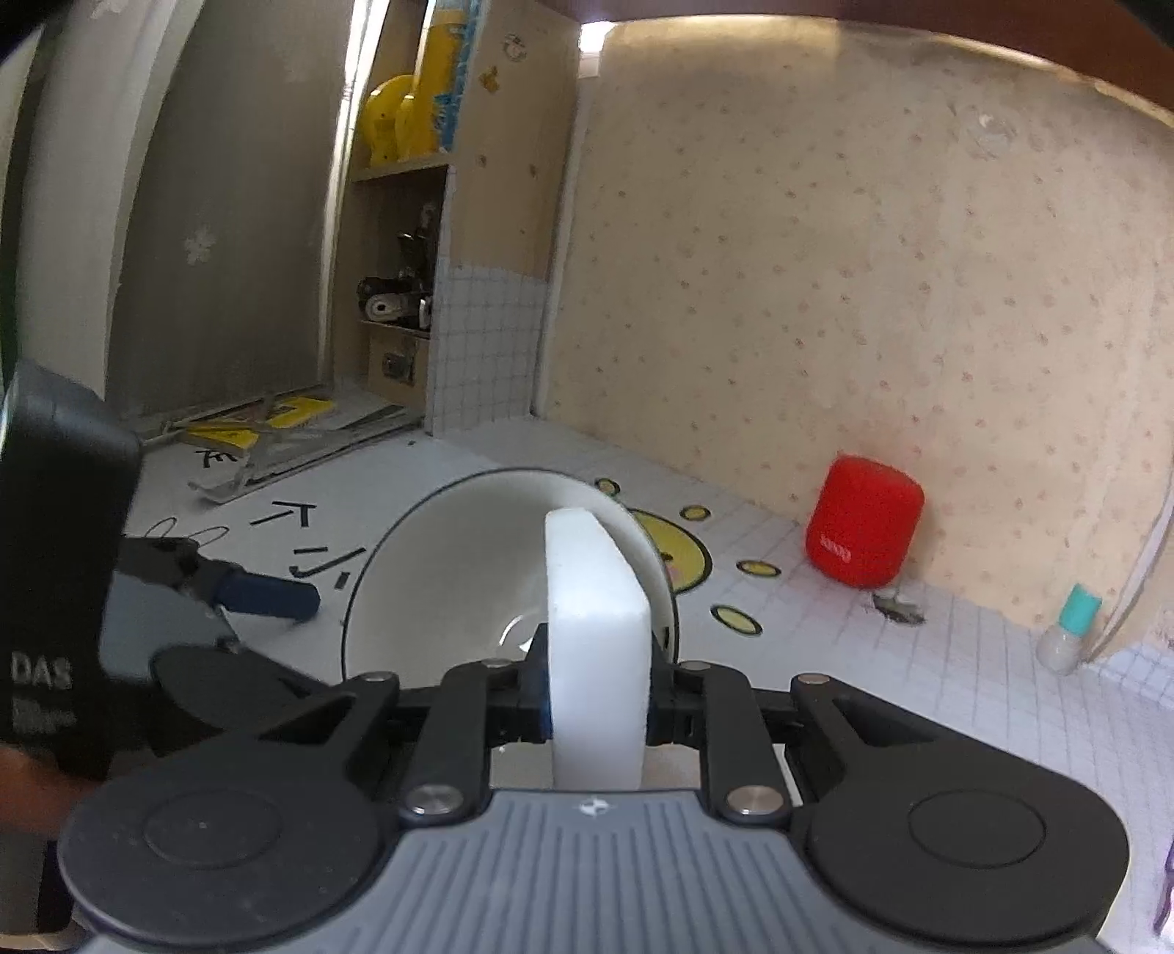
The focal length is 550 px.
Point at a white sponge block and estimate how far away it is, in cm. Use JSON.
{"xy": [596, 604], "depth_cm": 8.8}
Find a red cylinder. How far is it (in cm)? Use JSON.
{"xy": [870, 505], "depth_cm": 32.8}
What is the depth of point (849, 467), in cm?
34.5
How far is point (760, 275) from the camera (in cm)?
39.0
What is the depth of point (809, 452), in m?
0.414
